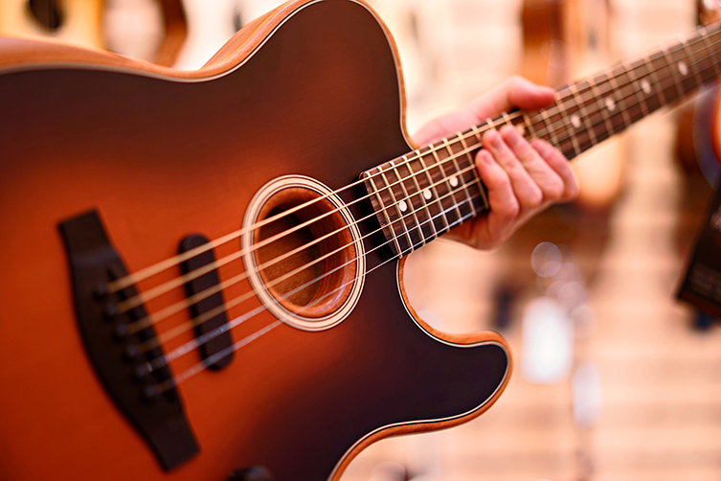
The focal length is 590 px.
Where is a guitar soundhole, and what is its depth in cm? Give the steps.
Pixel: (304, 252)
Edge pixels: (279, 177), (326, 327)
Span in pixels = √((326 − 279)² + (327 − 177)²) = 157 px
True span ≈ 11.2 cm
Distance = focal length × true span / span in pixels = 590 × 11.2 / 157 = 42.1 cm
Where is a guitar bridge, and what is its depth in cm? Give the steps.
Pixel: (123, 343)
Edge pixels: (71, 218), (174, 466)
Span in pixels = √((174 − 71)² + (466 − 218)²) = 269 px
True span ≈ 14.7 cm
Distance = focal length × true span / span in pixels = 590 × 14.7 / 269 = 32.2 cm
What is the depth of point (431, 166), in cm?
47.7
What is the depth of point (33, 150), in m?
0.32
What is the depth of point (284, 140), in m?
0.40
